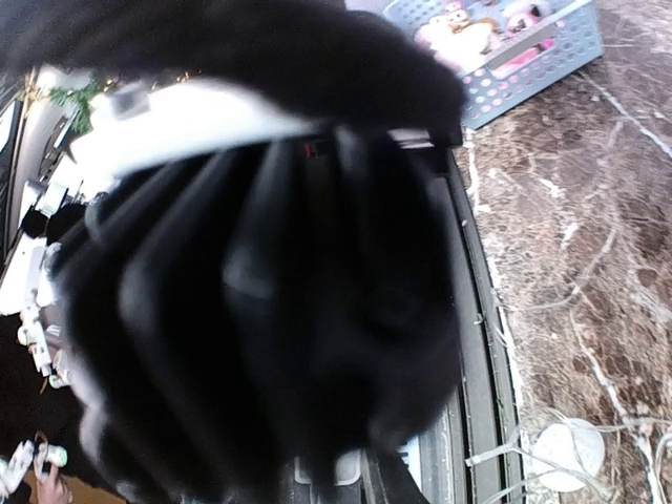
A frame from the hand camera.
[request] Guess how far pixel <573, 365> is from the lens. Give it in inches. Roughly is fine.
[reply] ~9 inches
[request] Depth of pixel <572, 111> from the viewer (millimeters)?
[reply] ~287 millimeters
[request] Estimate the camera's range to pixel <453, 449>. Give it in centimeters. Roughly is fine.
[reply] ~25 centimeters
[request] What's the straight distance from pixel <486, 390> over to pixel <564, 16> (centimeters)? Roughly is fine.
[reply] ~35 centimeters
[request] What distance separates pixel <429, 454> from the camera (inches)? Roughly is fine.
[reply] ~10 inches
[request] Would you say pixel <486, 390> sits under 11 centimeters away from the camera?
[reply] No
